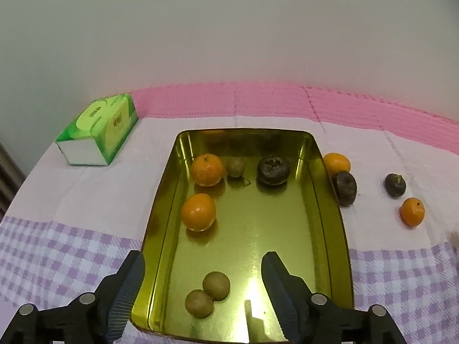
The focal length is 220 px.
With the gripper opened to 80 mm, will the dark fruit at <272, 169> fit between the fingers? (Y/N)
Y.

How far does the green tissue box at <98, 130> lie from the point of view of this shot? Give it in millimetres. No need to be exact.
Around 316 mm.

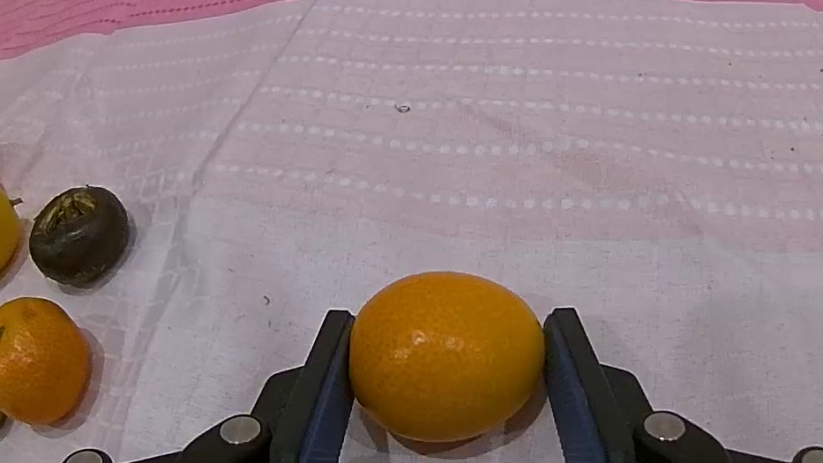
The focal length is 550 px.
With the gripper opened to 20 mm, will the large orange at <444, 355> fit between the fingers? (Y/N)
N.

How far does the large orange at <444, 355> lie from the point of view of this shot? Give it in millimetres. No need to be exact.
Around 98 mm.

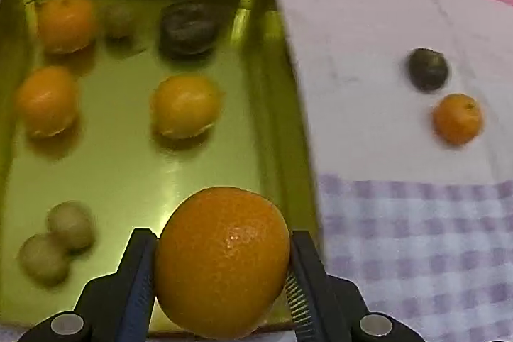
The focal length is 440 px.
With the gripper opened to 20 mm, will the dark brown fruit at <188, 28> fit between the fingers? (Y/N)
N.

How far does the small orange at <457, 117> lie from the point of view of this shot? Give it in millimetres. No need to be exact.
Around 293 mm.

